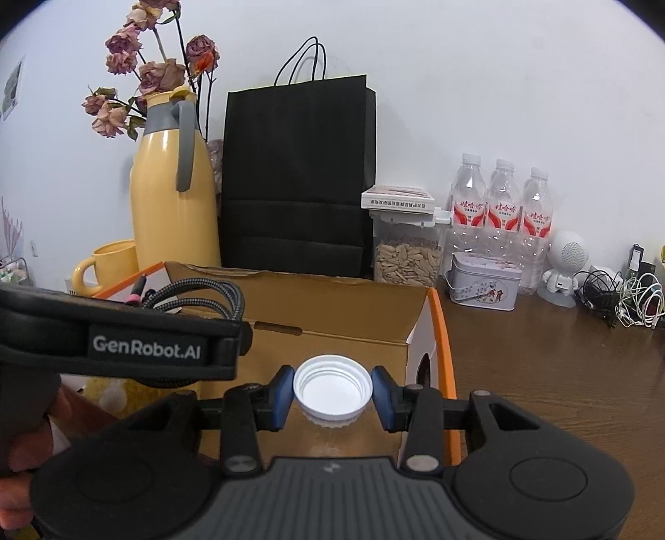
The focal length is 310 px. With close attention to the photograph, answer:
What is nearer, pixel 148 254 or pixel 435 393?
pixel 435 393

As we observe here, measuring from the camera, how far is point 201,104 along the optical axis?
1.697 feet

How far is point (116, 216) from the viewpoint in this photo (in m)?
0.724

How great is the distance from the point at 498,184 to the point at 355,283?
0.340 m

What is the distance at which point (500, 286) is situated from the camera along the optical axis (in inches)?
15.86

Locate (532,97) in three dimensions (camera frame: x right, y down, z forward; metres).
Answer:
(0.355, -0.360, 0.375)

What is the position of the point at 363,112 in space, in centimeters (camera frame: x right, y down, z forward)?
(4.3, -26.2, 37.5)

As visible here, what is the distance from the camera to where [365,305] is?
0.314m

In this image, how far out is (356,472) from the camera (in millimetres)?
54

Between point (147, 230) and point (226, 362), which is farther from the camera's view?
point (147, 230)

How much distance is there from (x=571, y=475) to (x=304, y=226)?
46.6 cm

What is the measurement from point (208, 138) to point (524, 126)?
63.0 cm

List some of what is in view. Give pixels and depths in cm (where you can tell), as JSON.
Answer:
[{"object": "cable", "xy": [201, 283]}, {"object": "white screw cap", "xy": [333, 389], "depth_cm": 12.9}]

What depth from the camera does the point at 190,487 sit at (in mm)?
45

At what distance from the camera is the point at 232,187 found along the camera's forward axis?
0.486 meters

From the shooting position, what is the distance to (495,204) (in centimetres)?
43.8

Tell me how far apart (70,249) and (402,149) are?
1194 mm

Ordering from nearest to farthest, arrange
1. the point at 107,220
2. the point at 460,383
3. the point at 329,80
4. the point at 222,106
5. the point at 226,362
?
the point at 226,362
the point at 460,383
the point at 329,80
the point at 222,106
the point at 107,220
